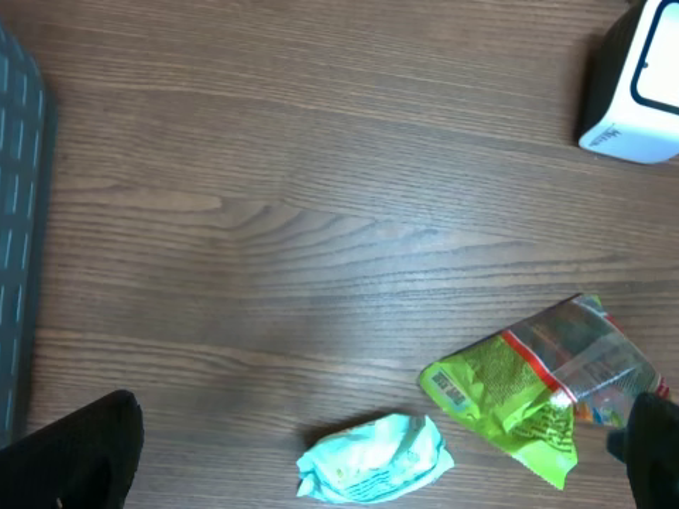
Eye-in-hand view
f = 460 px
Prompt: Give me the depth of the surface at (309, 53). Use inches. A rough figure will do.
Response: 16 inches.

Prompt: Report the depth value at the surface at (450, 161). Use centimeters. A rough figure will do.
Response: 41 centimeters.

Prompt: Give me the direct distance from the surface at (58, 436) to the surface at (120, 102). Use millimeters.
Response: 384 millimeters.

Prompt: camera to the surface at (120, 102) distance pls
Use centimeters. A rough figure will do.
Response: 40 centimeters.

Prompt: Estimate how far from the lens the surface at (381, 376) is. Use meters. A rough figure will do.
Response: 0.39 meters.

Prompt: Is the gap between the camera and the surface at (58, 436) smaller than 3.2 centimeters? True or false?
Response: False.

